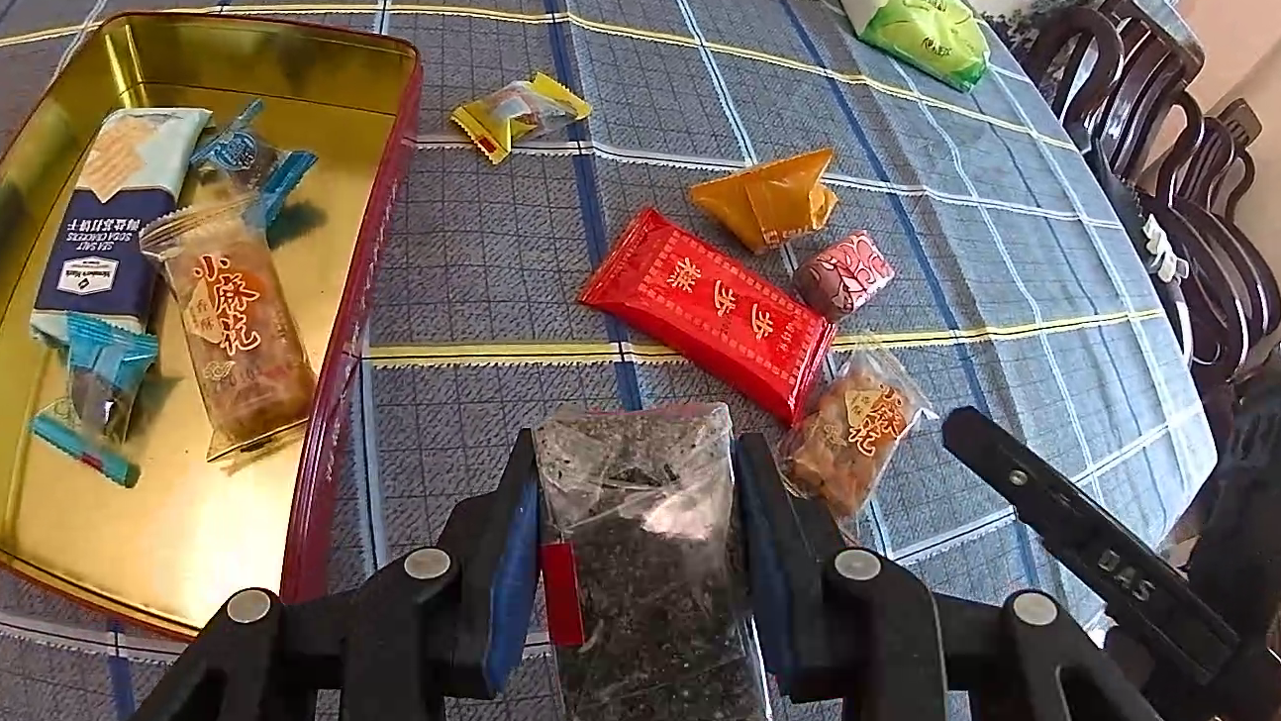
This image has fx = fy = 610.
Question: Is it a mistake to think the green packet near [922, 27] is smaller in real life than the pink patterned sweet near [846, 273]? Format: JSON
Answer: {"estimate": "yes"}

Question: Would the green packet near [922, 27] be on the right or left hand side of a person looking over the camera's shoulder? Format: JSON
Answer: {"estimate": "right"}

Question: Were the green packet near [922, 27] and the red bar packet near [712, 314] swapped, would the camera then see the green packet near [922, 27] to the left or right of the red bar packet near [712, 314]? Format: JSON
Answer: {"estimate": "left"}

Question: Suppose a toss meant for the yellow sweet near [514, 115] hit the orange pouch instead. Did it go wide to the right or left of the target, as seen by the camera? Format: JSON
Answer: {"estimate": "right"}

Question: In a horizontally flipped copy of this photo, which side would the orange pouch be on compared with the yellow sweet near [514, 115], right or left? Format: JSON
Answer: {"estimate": "left"}

